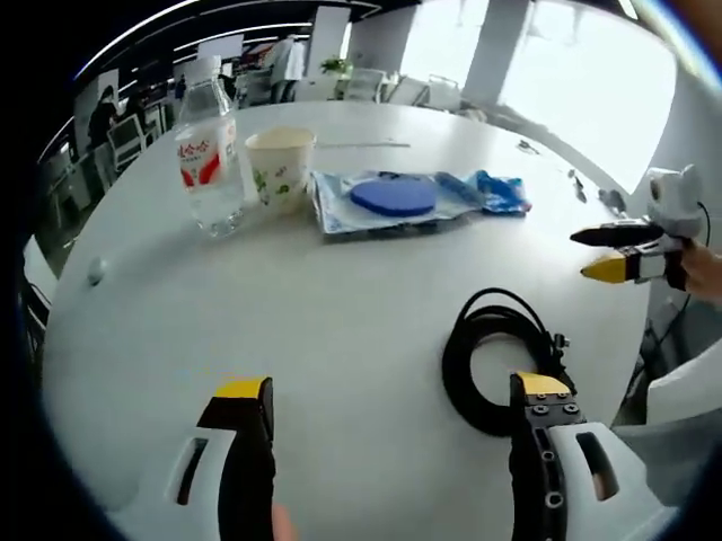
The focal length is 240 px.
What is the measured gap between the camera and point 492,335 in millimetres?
181

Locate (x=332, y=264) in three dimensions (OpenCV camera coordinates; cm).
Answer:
(-4.5, -1.2, 20.3)

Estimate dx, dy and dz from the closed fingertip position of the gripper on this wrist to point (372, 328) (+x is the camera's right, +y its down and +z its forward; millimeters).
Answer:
(-6, -14, 46)

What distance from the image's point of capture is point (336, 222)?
22.7 centimetres

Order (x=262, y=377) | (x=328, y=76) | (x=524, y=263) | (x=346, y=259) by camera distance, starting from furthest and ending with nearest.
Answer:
(x=328, y=76) > (x=524, y=263) > (x=346, y=259) > (x=262, y=377)

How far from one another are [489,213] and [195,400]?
39.1cm

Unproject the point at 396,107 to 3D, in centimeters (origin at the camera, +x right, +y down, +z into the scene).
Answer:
(5.2, -71.6, 82.2)

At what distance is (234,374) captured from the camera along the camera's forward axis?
0.414 feet

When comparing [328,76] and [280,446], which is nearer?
[280,446]

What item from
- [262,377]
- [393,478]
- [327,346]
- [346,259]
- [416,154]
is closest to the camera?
[393,478]

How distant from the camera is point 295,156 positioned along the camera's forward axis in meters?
0.184

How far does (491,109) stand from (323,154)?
8.308ft

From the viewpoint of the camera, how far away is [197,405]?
0.104 metres

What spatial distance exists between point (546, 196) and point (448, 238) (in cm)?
40.9

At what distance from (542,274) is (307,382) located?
0.912 ft

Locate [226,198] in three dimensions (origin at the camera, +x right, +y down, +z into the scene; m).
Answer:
(-0.146, -0.073, 0.177)

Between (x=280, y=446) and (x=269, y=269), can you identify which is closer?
(x=280, y=446)

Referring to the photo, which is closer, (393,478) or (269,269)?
(393,478)

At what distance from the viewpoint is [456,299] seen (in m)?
0.202

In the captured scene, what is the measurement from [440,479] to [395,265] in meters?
0.176

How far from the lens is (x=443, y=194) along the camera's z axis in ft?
1.002

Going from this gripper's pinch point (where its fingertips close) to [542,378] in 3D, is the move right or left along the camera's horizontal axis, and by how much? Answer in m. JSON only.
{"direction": "right", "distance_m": 0.080}

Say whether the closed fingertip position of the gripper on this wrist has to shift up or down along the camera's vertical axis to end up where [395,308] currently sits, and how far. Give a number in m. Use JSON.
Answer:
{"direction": "up", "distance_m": 0.027}

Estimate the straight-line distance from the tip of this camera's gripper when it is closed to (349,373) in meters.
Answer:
0.031

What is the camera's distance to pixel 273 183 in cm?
19.9

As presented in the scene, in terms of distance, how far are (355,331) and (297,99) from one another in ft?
10.203

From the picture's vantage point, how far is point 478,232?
27.7 cm
